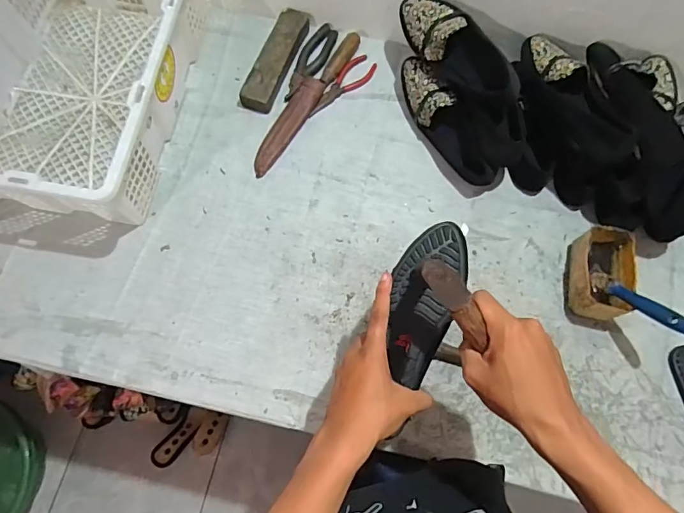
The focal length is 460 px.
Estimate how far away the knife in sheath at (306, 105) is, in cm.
79.0
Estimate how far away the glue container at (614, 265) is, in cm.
66.6
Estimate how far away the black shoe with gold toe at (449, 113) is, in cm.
74.0
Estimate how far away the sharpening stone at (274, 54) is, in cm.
79.9
